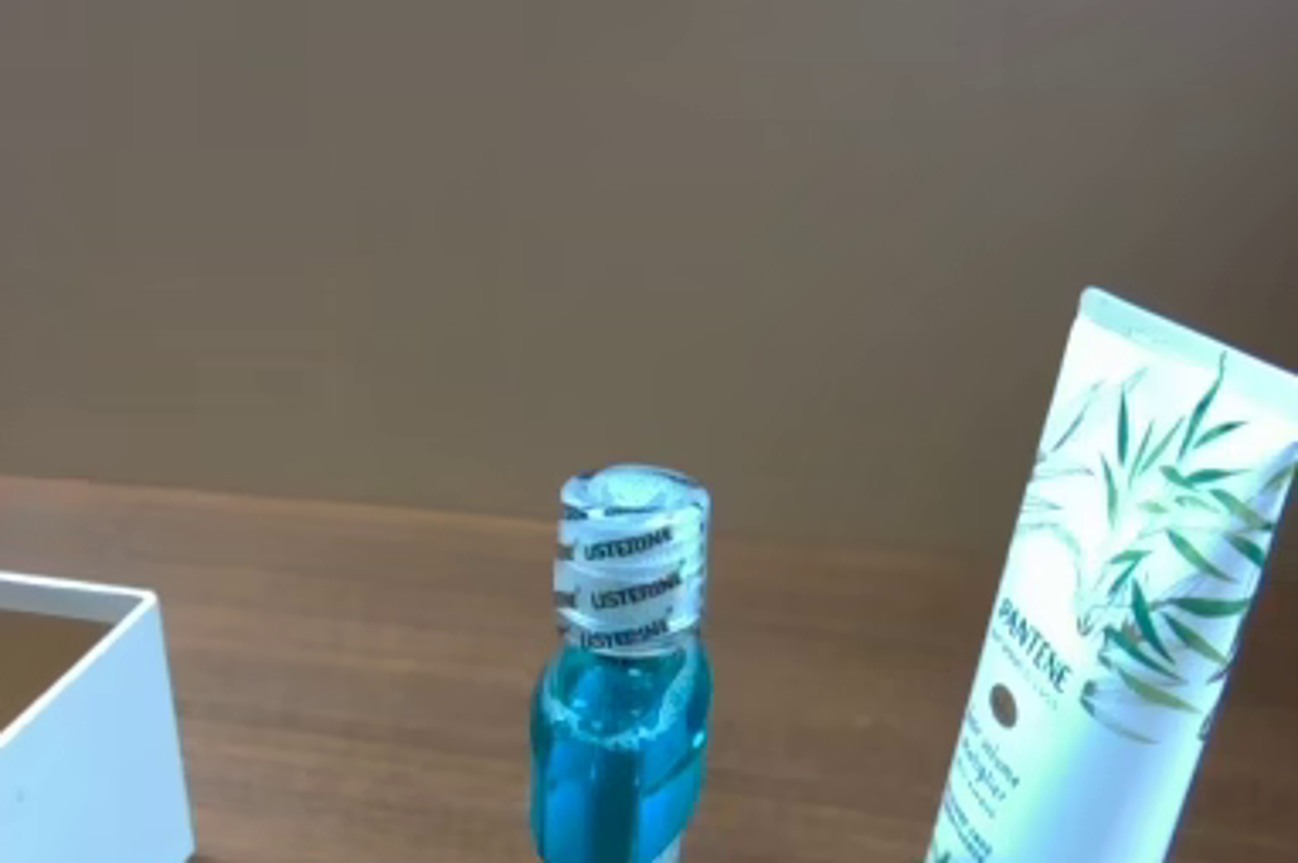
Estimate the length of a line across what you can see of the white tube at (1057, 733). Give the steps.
Real size ~ 5.0 cm
Endpoints: (969, 704), (1191, 778)
Apparent size = sqrt((1191 - 969)**2 + (778 - 704)**2) = 234 px
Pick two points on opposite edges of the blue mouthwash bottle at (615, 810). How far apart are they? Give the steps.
Real size ~ 3.3 cm
Endpoints: (535, 803), (688, 817)
Apparent size = sqrt((688 - 535)**2 + (817 - 803)**2) = 154 px
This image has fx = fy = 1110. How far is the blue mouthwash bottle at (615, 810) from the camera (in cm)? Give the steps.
Depth = focal length * real size / apparent size = 1110 * 3.3 / 154 = 23.8 cm
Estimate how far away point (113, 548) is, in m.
0.593
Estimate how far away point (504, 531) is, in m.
0.618
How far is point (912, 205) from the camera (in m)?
0.528
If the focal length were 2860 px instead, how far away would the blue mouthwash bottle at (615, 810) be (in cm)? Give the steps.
Depth = focal length * real size / apparent size = 2860 * 3.3 / 154 = 61.3 cm
